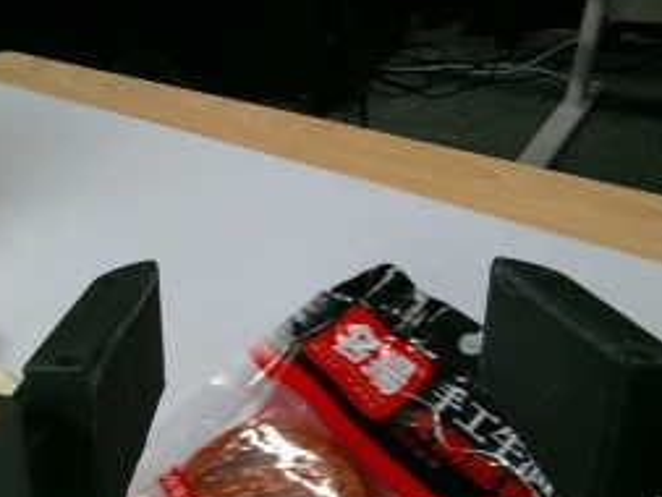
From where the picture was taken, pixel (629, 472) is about 7.3 centimetres away.
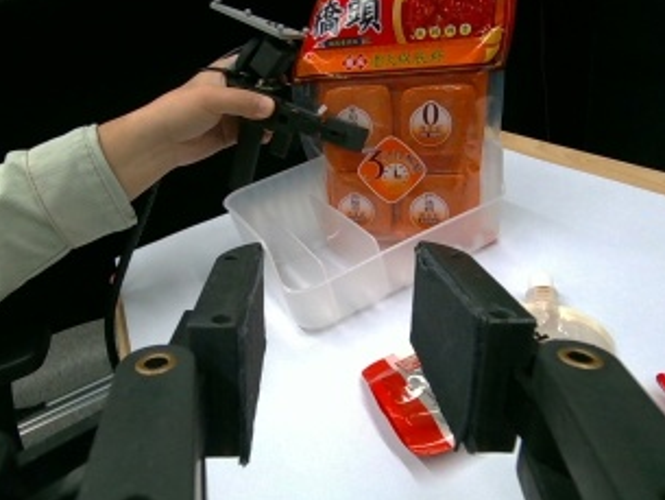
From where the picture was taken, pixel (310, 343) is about 38.9 centimetres away.
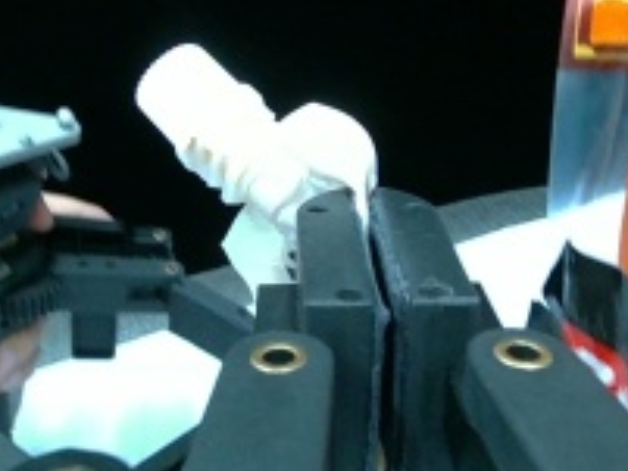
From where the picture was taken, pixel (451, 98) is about 118.7 centimetres away.
